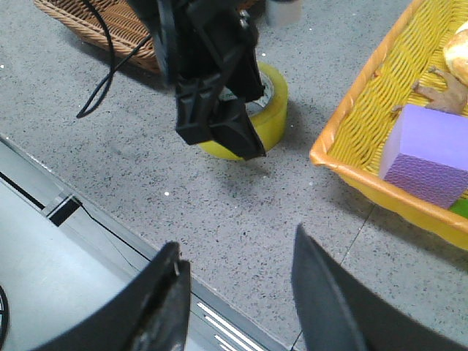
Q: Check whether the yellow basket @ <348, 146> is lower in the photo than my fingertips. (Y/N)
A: N.
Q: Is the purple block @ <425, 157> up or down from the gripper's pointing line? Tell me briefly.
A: Go down.
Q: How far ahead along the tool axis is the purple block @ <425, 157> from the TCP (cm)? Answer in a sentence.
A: The forward distance from the fingertips along the gripper's axis to the purple block @ <425, 157> is 16.9 centimeters.
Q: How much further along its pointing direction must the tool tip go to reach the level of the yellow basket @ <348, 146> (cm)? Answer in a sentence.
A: Moving straight along its axis, the tool tip reaches the level of the yellow basket @ <348, 146> after 21.5 centimeters.
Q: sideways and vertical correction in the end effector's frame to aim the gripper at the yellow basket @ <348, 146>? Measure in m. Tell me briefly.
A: Move the gripper 0.101 meters right and 0.026 meters down.
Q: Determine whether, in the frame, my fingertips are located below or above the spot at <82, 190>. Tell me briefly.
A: In the frame, the fingertips are below the spot at <82, 190>.
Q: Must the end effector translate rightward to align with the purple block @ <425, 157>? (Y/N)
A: Y
